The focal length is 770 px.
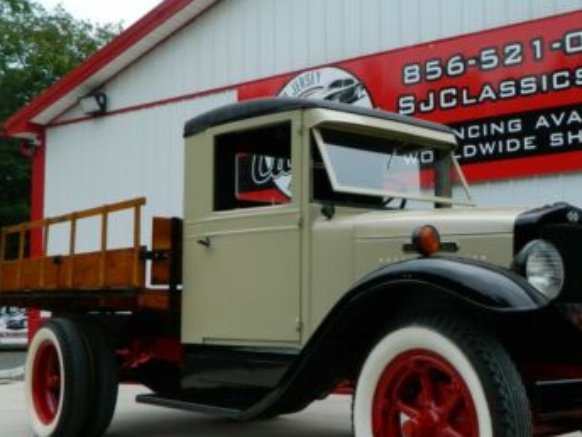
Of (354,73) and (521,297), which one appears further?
(354,73)

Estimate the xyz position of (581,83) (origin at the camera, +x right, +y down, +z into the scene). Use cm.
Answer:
(277, -129, 708)

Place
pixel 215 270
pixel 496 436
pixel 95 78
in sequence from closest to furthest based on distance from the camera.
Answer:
pixel 496 436
pixel 215 270
pixel 95 78

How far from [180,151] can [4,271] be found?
4426 millimetres

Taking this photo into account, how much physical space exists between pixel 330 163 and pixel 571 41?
4.33 m

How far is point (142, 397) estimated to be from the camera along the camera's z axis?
4.63 meters

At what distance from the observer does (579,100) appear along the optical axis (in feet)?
23.2

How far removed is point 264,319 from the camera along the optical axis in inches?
162

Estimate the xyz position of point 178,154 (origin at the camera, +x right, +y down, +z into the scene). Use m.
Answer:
(-1.46, -0.84, 10.44)

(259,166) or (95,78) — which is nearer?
(259,166)

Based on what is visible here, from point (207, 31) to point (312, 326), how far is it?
7.59m

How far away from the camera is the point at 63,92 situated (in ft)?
39.3

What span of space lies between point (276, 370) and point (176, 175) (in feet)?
22.6

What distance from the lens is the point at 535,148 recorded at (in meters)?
7.29

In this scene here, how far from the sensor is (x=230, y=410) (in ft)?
12.6

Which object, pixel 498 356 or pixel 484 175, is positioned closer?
pixel 498 356

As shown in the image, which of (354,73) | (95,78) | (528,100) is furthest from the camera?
(95,78)

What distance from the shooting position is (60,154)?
1255 cm

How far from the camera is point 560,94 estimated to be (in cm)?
720

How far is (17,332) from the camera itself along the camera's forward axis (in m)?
22.1

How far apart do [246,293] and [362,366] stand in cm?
114

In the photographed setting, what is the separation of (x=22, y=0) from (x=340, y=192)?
3382 centimetres

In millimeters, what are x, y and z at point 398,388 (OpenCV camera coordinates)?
(446, 707, 3159)
